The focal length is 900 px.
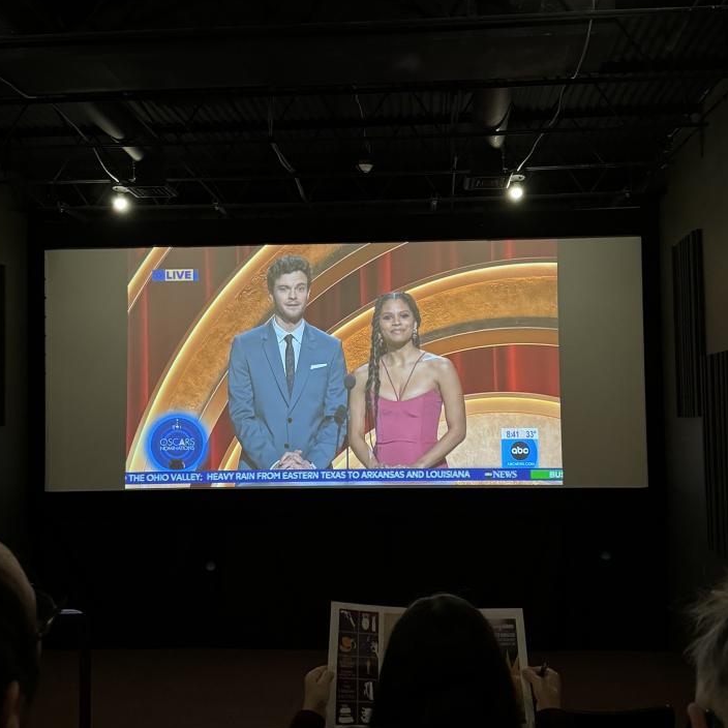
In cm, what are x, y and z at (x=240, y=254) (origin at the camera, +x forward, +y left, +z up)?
(797, 110, 97)

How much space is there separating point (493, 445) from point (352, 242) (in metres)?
2.17

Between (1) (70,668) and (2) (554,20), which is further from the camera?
(1) (70,668)

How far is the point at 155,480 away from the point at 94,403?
2.91 ft

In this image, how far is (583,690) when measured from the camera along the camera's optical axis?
21.6ft

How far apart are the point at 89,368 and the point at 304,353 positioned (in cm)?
196

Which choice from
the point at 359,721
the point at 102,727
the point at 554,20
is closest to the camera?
the point at 359,721

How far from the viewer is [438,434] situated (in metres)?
7.71

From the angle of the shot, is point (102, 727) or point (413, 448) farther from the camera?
point (413, 448)

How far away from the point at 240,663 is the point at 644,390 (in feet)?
13.7

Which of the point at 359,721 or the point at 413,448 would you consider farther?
the point at 413,448

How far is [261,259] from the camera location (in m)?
7.97

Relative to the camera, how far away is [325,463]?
7.72 meters

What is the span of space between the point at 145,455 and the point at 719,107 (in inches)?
214

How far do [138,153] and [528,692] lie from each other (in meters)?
6.24

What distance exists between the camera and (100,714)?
608cm

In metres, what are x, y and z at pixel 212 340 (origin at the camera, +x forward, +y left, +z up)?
(7.88, 1.33, 0.21)

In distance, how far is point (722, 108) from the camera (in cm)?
629

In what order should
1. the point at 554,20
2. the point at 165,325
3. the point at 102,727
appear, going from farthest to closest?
the point at 165,325 → the point at 102,727 → the point at 554,20

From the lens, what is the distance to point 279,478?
7757 millimetres

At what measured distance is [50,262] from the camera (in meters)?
8.14

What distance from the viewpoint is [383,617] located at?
2.57 m

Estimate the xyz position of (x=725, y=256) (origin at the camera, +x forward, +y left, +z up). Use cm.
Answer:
(629, -255, 75)
